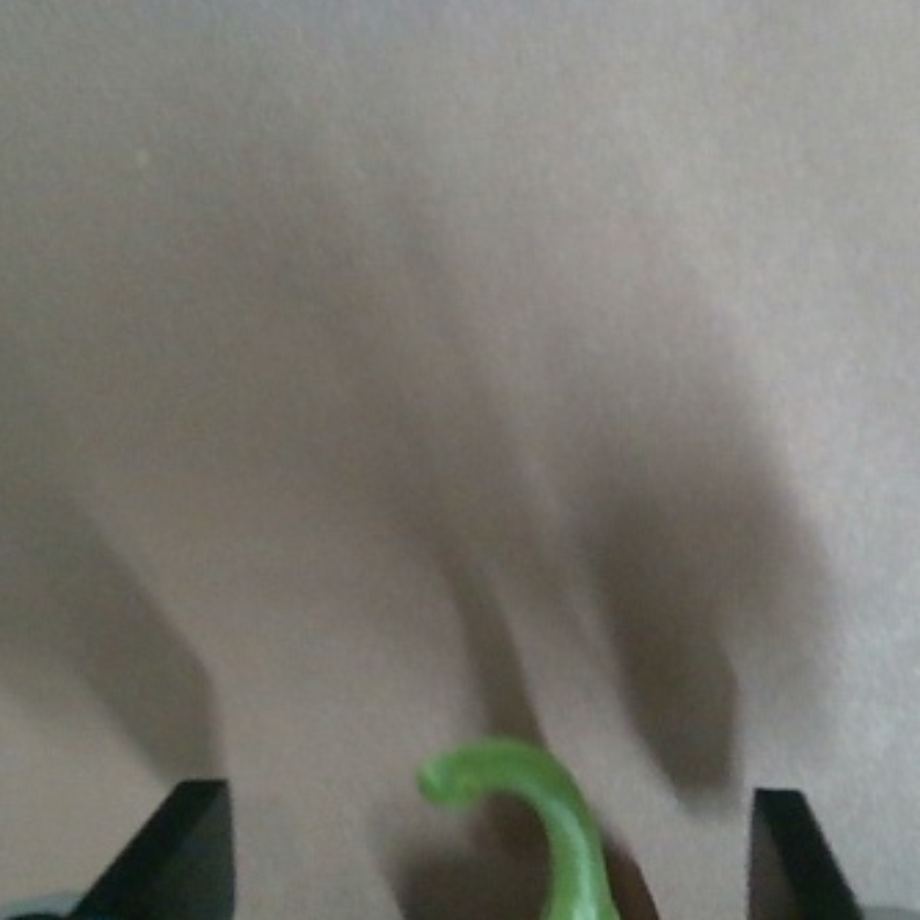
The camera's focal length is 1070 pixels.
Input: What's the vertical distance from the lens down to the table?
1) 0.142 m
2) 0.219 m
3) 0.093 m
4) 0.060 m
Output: 1
